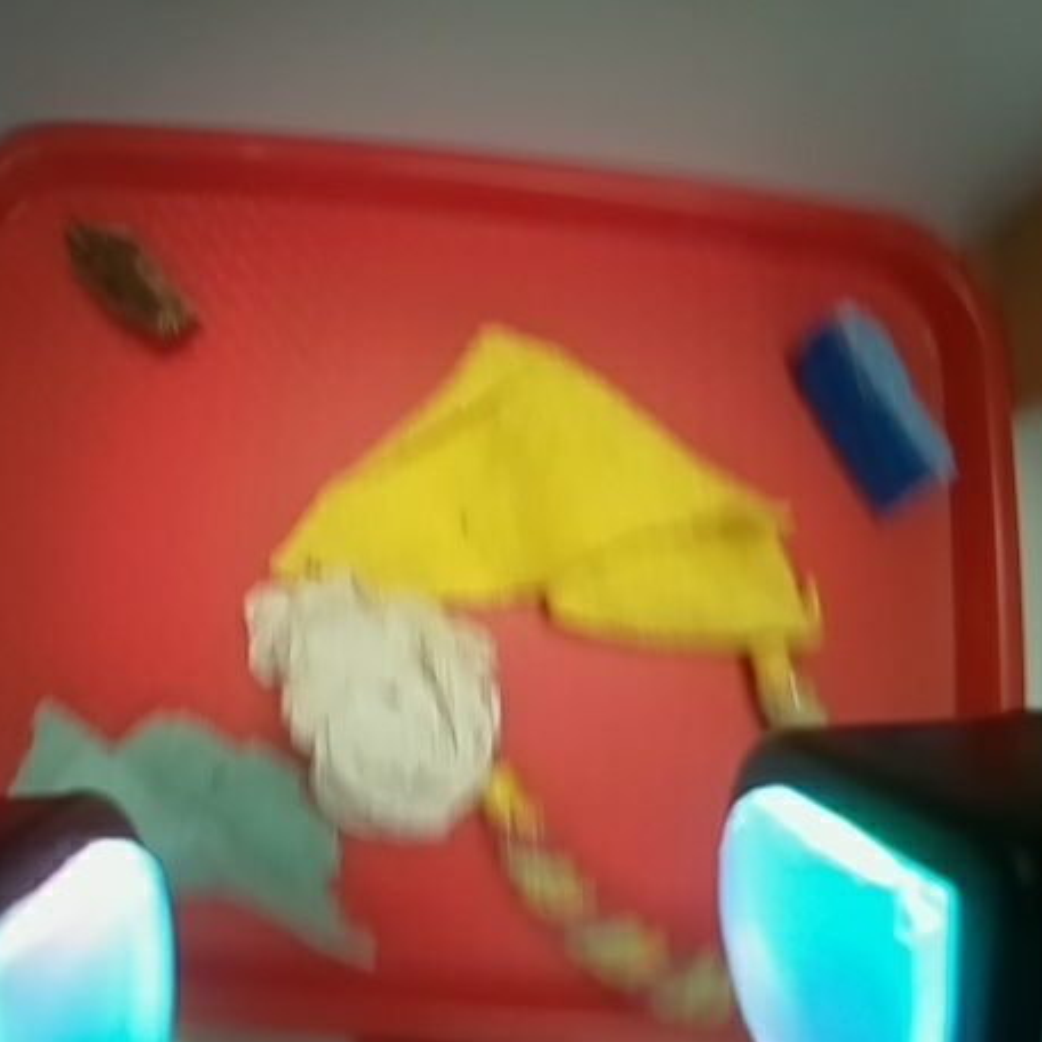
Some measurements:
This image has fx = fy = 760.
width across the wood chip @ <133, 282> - 23 mm
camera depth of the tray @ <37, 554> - 255 mm
